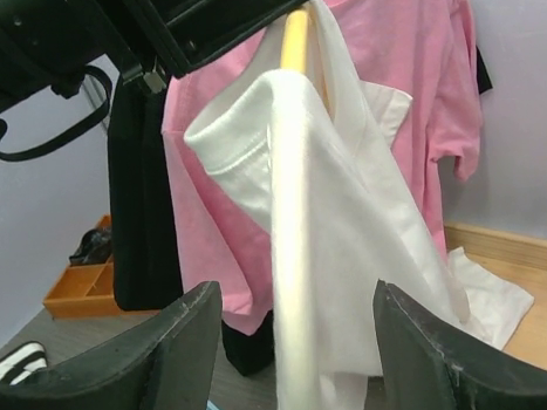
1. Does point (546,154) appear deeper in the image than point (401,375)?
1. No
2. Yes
2
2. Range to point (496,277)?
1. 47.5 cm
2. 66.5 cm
2
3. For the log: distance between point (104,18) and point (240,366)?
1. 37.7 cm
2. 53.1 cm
2
